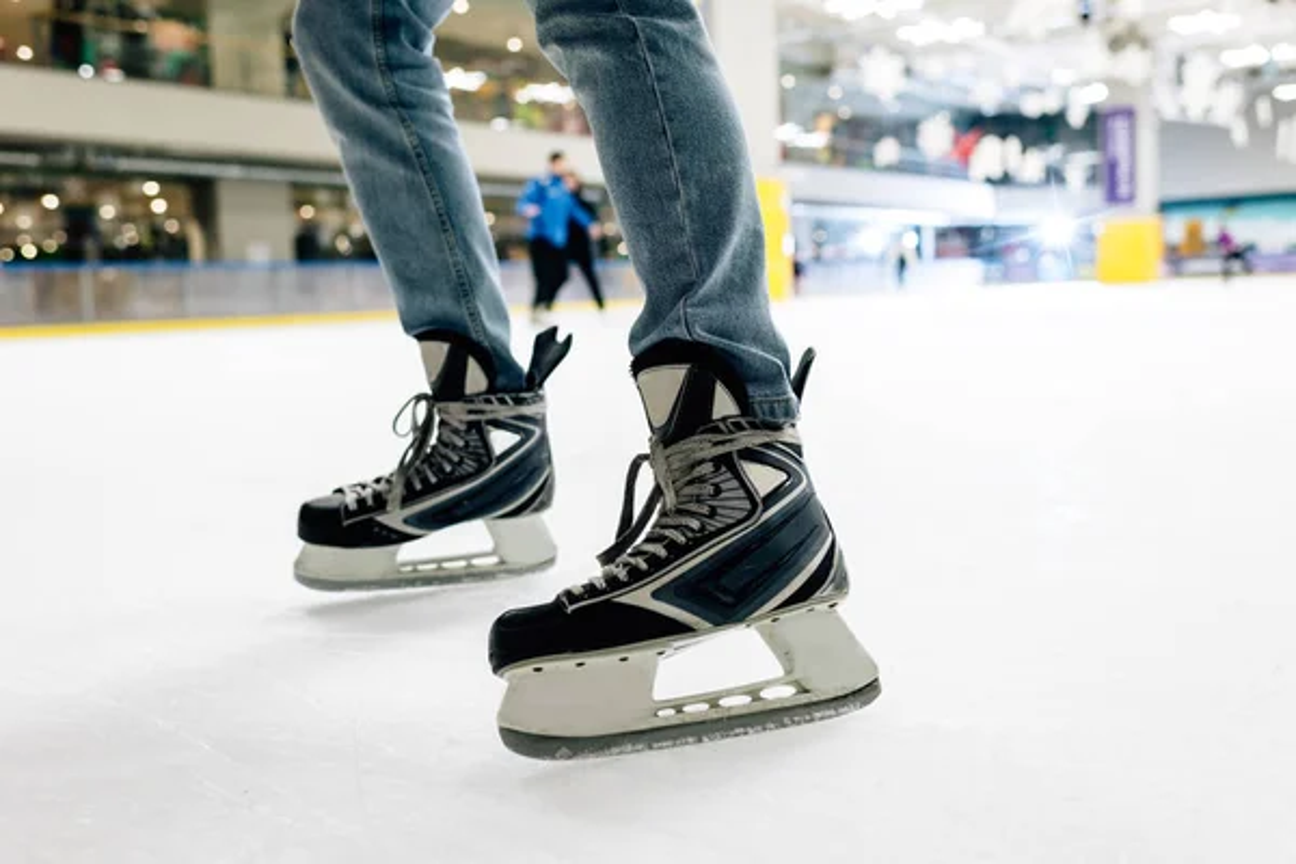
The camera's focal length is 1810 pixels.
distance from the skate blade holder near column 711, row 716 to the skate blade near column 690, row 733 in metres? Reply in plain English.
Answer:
Just about 0.02 m.
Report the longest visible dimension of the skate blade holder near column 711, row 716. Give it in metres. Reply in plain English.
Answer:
Approximately 0.28 m.
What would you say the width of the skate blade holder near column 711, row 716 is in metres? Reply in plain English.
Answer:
That'd be about 0.07 m.
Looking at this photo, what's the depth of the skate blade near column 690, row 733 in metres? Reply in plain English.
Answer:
I'd estimate 1.31 m.
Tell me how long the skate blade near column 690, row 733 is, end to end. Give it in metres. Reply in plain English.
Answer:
Looks like 0.27 m.
